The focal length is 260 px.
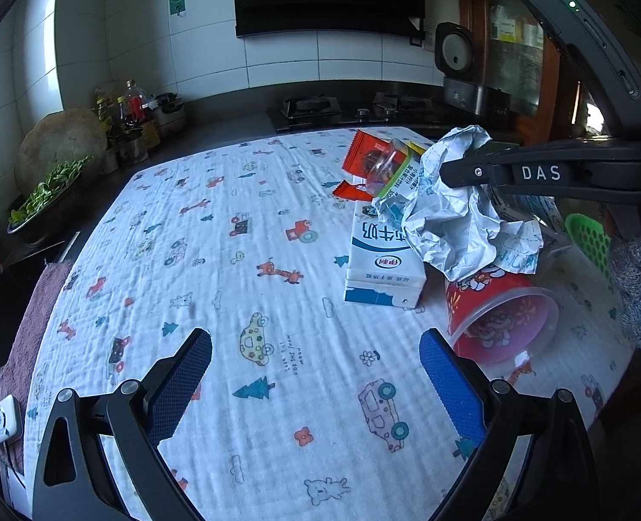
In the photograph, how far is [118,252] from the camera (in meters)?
0.307

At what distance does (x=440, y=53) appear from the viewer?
2.908 ft

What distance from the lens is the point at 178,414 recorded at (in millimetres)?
72

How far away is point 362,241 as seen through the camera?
0.748ft

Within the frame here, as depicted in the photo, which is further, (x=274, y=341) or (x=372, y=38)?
(x=372, y=38)

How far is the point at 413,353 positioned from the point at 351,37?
4.525 feet

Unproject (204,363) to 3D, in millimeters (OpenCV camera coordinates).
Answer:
(-50, 45, 101)

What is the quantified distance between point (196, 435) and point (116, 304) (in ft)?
0.610

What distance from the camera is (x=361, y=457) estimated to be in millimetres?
137

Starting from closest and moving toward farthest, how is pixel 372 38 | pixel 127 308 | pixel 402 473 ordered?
pixel 402 473, pixel 127 308, pixel 372 38

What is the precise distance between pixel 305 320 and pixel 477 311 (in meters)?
0.139

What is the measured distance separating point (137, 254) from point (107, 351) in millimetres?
154

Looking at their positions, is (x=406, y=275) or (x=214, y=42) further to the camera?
(x=214, y=42)

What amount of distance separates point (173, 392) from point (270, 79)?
1.315 metres

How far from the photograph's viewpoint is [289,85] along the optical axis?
1.050m

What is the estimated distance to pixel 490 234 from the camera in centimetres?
14.6

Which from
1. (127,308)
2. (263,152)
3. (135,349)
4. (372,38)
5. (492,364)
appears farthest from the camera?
(372,38)

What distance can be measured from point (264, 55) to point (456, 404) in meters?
1.341

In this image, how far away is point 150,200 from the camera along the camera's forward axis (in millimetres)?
419

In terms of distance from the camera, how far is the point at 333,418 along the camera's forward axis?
16.0 centimetres

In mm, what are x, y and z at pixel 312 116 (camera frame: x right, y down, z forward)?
(-28, -510, 841)

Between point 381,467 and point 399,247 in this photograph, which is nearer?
point 381,467

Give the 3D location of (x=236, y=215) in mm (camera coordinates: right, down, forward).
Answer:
(-116, -61, 349)
